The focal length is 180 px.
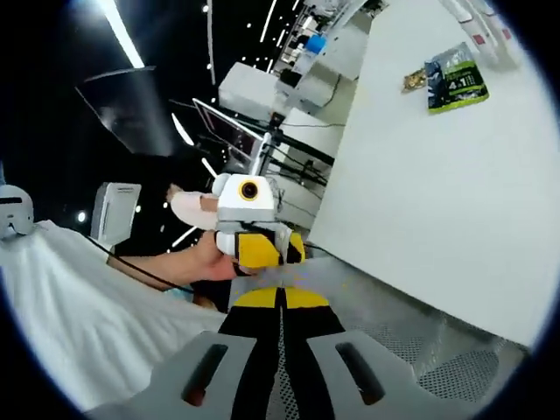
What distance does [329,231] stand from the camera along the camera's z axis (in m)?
0.374

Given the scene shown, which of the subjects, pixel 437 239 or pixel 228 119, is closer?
pixel 437 239

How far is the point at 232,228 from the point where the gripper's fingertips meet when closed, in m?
0.103

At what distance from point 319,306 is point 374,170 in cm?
28.6

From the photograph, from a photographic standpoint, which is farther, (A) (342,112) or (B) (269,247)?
(A) (342,112)

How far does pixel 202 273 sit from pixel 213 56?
4282mm

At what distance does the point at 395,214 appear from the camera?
220mm

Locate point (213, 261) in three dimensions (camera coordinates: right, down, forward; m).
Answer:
(-0.100, 0.081, 0.252)

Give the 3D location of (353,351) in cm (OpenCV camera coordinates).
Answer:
(2.6, 5.2, 4.8)

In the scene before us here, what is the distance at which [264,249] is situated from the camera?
0.138m

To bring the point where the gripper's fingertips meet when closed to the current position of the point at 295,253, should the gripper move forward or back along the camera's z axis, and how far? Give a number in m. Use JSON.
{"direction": "forward", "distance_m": 0.031}

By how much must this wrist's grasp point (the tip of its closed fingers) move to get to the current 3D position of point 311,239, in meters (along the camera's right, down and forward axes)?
(0.061, 0.023, 0.304)

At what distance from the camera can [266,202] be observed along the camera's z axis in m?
0.244

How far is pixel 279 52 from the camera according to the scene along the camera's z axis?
4280mm

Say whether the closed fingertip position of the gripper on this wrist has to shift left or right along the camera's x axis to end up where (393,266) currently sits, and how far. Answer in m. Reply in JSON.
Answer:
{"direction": "right", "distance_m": 0.129}

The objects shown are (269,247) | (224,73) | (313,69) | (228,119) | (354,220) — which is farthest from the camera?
(224,73)

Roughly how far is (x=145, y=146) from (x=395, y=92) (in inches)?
38.08

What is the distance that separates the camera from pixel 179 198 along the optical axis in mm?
1336

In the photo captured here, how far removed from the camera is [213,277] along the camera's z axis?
265 mm

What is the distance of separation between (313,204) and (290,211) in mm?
272

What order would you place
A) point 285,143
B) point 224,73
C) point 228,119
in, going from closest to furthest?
point 228,119 → point 285,143 → point 224,73

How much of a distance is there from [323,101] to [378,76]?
3494 mm

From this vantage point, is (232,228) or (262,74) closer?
(232,228)

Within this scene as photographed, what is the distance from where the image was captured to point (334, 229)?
1.175 feet

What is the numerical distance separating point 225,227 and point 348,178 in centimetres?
28.1

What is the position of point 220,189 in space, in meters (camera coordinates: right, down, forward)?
(-0.086, -0.024, 0.250)

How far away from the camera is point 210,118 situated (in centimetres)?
51.6
